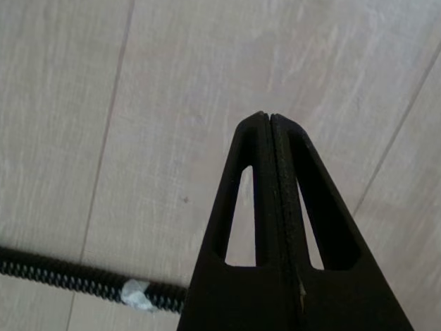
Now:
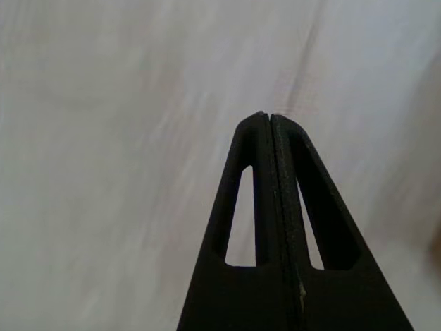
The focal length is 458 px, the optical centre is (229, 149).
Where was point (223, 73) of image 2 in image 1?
[373, 14]
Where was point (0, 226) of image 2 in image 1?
[122, 156]
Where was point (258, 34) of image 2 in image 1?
out of view
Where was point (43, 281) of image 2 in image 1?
[155, 215]
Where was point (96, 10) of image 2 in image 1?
out of view
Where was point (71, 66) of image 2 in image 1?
out of view
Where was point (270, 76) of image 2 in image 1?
[421, 22]
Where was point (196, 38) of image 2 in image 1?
out of view
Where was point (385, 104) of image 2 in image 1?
out of view
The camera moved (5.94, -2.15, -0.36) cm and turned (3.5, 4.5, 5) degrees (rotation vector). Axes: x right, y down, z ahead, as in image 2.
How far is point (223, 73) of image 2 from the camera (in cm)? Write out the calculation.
Same point in image 1: (373, 14)
Lens distortion: small
With the camera's turn undone = (373, 14) rotated by (-3.5, -4.5, -5) degrees = (322, 36)
Disparity in x = 322 - 223 = 99 px
Pixels from centre = 322 - 229 = 93 px
Depth = (focal length · move right - pixels from centre · move ahead) / disparity = (458 · 5.94 - 93 · (-0.36)) / 99 = (2720.52 - (-33.48)) / 99 = 2754 / 99 = 27.8 cm
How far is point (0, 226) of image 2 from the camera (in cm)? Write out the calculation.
Same point in image 1: (122, 156)
Lens distortion: small
With the camera's turn undone = (122, 156) rotated by (-3.5, -4.5, -5) degrees = (85, 196)
Disparity in x = 85 - 0 = 85 px
Pixels from centre = 85 - 229 = -144 px
Depth = (focal length · move right - pixels from centre · move ahead) / disparity = (458 · 5.94 - (-144) · (-0.36)) / 85 = (2720.52 - 51.84) / 85 = 2668.68 / 85 = 31.4 cm
